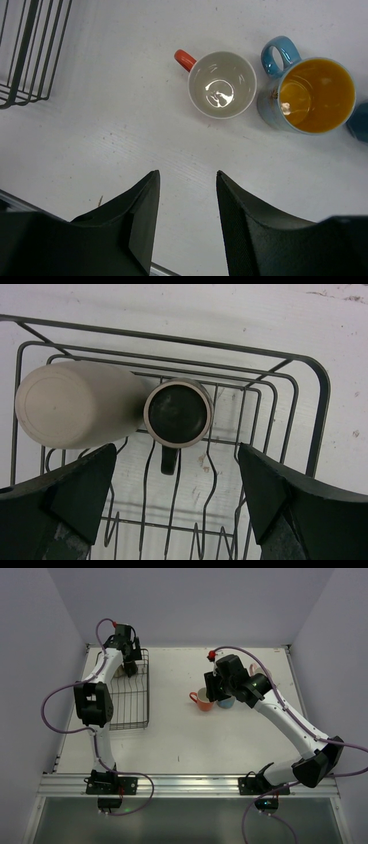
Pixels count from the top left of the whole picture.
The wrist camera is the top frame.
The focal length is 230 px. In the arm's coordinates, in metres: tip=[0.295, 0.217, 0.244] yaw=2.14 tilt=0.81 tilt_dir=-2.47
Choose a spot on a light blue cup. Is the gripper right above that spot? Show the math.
Light blue cup: at (304, 95)
Where the gripper would land: (203, 142)
Error right in the image ≈ 0.156 m
Error up in the image ≈ 0.076 m
Image right, in the arm's axes = (cos(yaw), sin(yaw)) = (cos(2.14), sin(2.14)) = (-0.539, 0.842)
Image up, in the arm's axes = (-sin(yaw), cos(yaw)) = (-0.842, -0.539)
Move = error right * image right + error up * image up = 0.156 * (-0.539, 0.842) + 0.076 * (-0.842, -0.539) = (-0.148, 0.090) m
New position = tip + move = (0.295, 0.217) + (-0.148, 0.090) = (0.147, 0.307) m
Length of the move = sqrt((-0.148)^2 + 0.090^2) = 0.173 m
Lined up (within 0.02 m)? 0.173 >= 0.02, so no
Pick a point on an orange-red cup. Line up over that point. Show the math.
Orange-red cup: at (222, 84)
Where the gripper would land: (203, 142)
Error right in the image ≈ 0.031 m
Error up in the image ≈ 0.094 m
Image right, in the arm's axes = (cos(yaw), sin(yaw)) = (cos(2.14), sin(2.14)) = (-0.539, 0.842)
Image up, in the arm's axes = (-sin(yaw), cos(yaw)) = (-0.842, -0.539)
Move = error right * image right + error up * image up = 0.031 * (-0.539, 0.842) + 0.094 * (-0.842, -0.539) = (-0.096, -0.025) m
New position = tip + move = (0.295, 0.217) + (-0.096, -0.025) = (0.199, 0.192) m
Length of the move = sqrt((-0.096)^2 + (-0.025)^2) = 0.099 m
Lined up already (within 0.02 m)? 0.099 >= 0.02, so no
